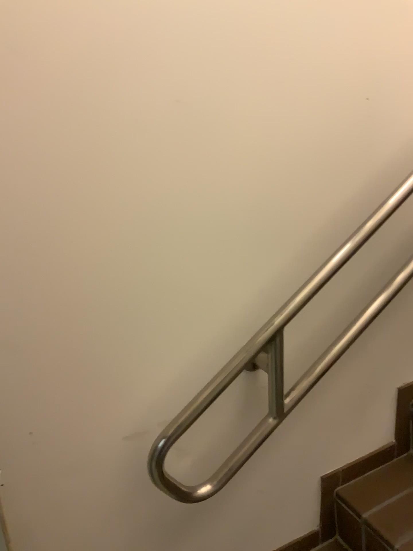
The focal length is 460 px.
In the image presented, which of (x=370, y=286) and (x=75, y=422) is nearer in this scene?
(x=75, y=422)

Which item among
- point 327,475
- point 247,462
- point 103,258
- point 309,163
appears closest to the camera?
point 103,258

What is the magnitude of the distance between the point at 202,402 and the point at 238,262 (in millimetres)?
289

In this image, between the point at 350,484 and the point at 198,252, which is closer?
the point at 198,252

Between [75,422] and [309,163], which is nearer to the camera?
[75,422]

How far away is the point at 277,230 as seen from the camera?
98 cm

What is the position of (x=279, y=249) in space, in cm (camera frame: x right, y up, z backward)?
(16, 4, -100)

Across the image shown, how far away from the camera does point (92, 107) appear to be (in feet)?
2.44

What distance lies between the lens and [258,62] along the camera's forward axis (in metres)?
0.86

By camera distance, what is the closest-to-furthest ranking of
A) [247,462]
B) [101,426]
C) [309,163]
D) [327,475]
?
[101,426] < [309,163] < [247,462] < [327,475]

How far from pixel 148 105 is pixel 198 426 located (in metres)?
0.66

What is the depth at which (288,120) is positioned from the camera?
92 cm

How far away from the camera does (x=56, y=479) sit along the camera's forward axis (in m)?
0.88

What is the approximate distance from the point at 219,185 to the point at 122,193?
0.19 m

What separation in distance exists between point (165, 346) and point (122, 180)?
0.34 metres

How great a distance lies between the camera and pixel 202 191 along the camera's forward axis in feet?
2.87

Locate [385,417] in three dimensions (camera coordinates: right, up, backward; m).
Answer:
(0.51, -0.42, -1.32)

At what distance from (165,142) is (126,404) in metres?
0.51

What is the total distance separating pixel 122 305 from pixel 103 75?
0.40m

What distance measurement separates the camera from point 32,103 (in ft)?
2.31

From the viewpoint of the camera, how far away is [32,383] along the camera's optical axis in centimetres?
81

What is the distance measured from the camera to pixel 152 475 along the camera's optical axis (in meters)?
0.93

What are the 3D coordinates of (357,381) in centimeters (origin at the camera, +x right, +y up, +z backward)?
(40, -30, -122)
